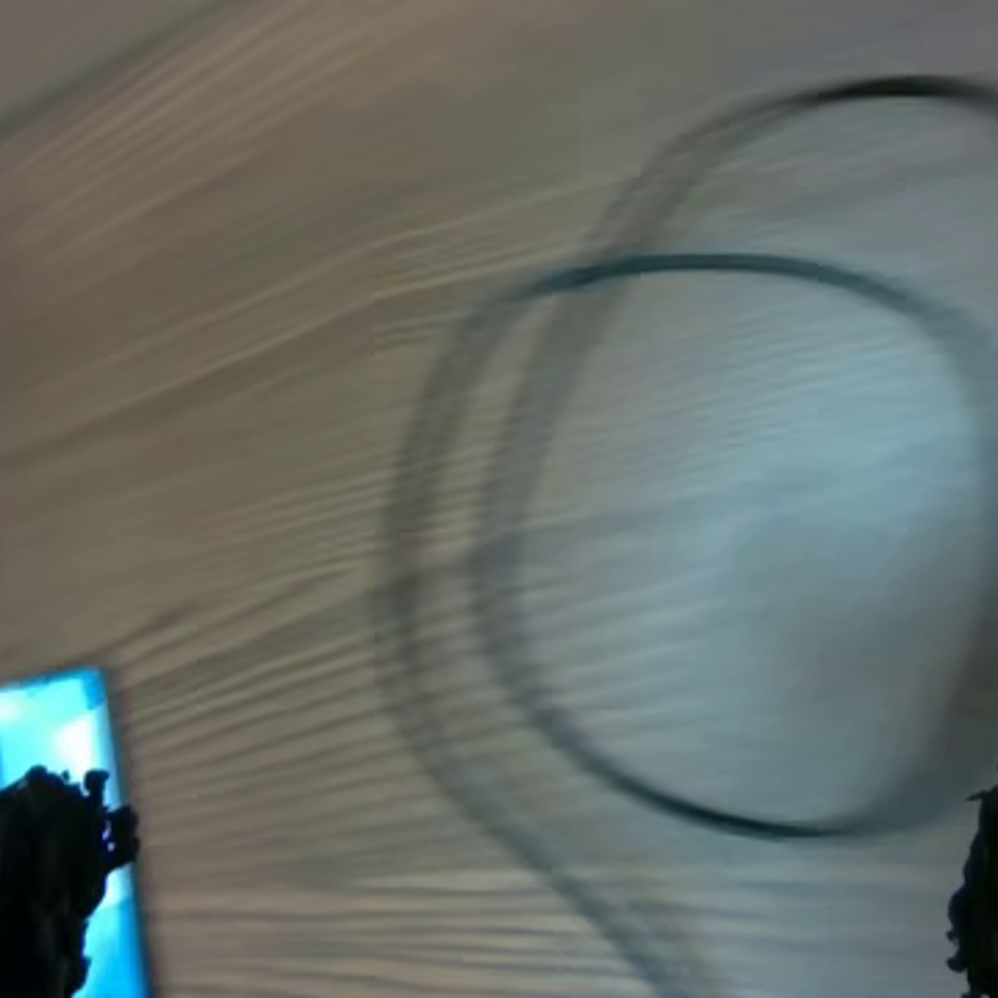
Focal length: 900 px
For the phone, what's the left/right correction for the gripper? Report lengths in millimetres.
left: 231
